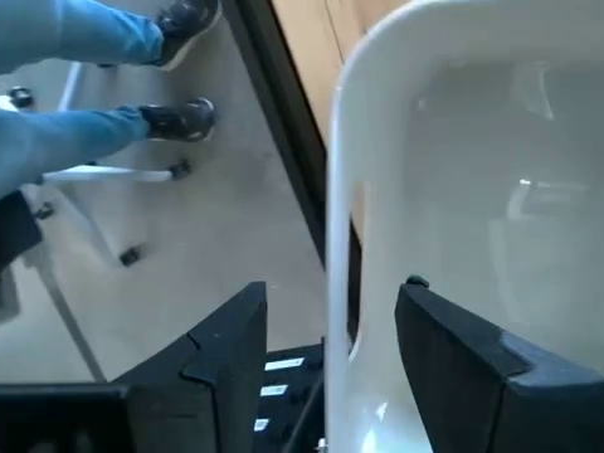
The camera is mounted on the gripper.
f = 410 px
Which of the spot at pixel (213, 273) and the spot at pixel (403, 130) is the camera farther from? Return JSON.
Answer: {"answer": "spot at pixel (213, 273)"}
Say the depth of the spot at pixel (243, 134). I need it in cm. Return JSON.
Answer: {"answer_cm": 99.3}
Next, the distance between the spot at pixel (243, 134) and the spot at pixel (317, 208). I need it in cm. Return JSON.
Answer: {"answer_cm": 84.3}
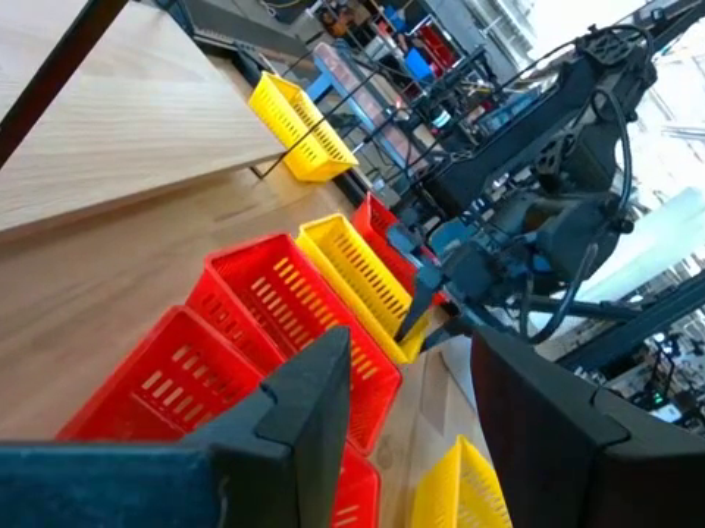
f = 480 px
Which of the spot at pixel (269, 200) and the spot at pixel (166, 184) is the camera farther from? Return JSON.
Answer: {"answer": "spot at pixel (269, 200)"}
Say the depth of the spot at pixel (304, 100). I need it in cm. Return JSON.
Answer: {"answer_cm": 73.9}
Next, the distance between the spot at pixel (166, 184) and the spot at pixel (62, 363). I need it in cm. Return JSON.
Answer: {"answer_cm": 14.3}
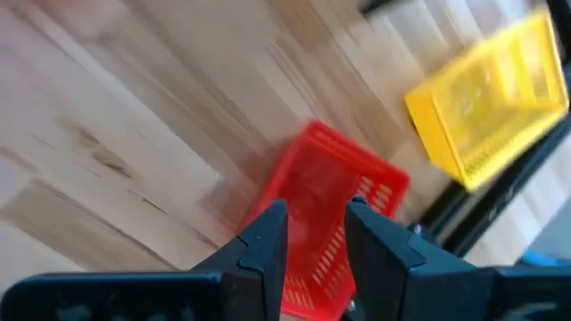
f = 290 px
Which of the spot at pixel (45, 295) and the spot at pixel (172, 239) is the camera farther from? Return JSON.
Answer: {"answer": "spot at pixel (172, 239)"}
Say the depth of the spot at pixel (285, 128). I need it in cm. Return JSON.
Answer: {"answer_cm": 27.6}
Next, the distance between the spot at pixel (172, 239) and the spot at pixel (45, 295). I need it in cm. Return JSON.
Answer: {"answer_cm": 25.4}
